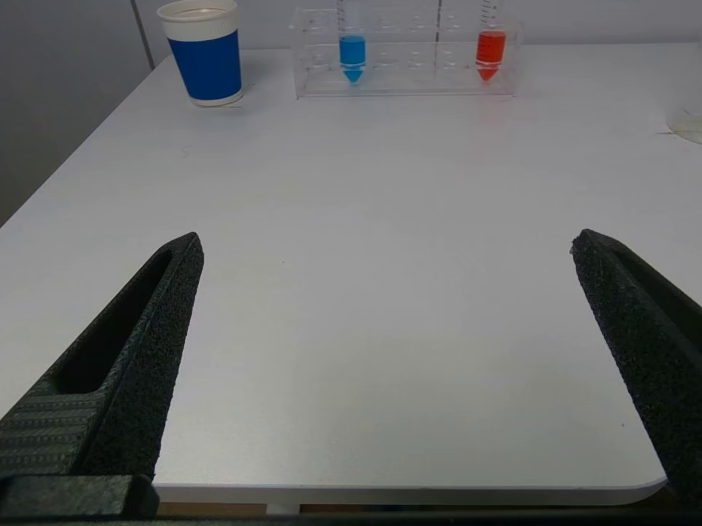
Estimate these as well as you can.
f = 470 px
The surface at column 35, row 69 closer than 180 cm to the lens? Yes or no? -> yes
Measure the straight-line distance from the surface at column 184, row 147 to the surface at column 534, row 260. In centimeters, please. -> about 32.6 cm
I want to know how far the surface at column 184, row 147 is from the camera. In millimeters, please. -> about 443 mm
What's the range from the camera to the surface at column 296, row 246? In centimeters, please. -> about 32.7 cm
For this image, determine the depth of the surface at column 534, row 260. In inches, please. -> about 12.1 in
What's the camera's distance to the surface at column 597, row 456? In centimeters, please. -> about 21.0 cm
